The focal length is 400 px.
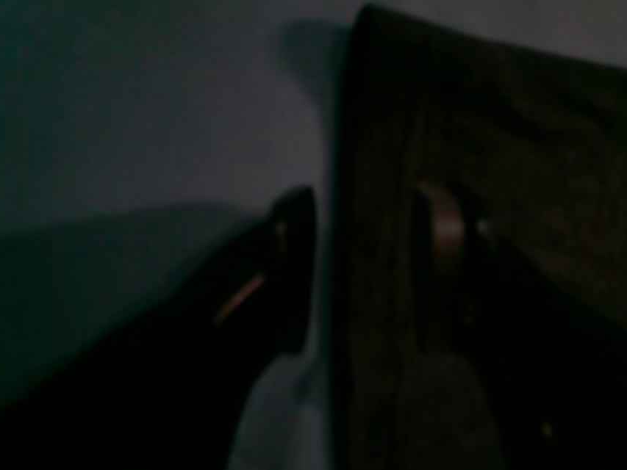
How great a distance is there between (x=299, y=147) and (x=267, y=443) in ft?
0.372

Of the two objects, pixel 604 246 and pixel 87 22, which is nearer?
pixel 87 22

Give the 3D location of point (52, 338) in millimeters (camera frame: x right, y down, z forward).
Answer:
(-75, 30, 128)

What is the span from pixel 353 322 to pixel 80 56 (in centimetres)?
10.8

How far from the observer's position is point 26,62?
110 mm

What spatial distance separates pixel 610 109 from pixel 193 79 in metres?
0.154

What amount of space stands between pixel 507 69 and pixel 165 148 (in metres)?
0.113

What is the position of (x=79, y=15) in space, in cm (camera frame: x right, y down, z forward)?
(-5.7, -5.4, 10.9)

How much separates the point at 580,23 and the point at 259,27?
116 millimetres

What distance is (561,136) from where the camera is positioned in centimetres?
14.2

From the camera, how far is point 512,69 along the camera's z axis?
5.16 inches

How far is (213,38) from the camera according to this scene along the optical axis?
11.5cm

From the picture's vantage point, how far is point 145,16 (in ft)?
0.365

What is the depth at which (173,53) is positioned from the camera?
115 mm

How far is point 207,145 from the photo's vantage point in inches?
4.80

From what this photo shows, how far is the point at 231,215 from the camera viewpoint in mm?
128

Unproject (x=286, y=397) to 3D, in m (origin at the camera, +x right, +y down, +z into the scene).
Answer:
(-0.010, 0.062, 0.155)

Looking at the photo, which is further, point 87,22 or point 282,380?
point 282,380

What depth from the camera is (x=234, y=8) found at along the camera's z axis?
11.4cm
